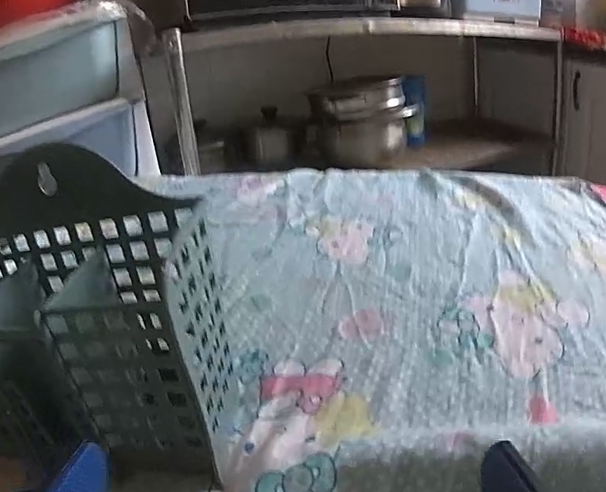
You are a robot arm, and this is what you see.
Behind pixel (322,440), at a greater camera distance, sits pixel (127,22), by 49.8 cm.
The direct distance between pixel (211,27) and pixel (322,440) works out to 74.1 cm.
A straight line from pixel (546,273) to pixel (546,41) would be 124.7 cm long.
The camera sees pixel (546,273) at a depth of 36.0 cm.
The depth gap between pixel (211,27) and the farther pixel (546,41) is 48.8 cm.
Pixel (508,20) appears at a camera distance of 116.5 cm.
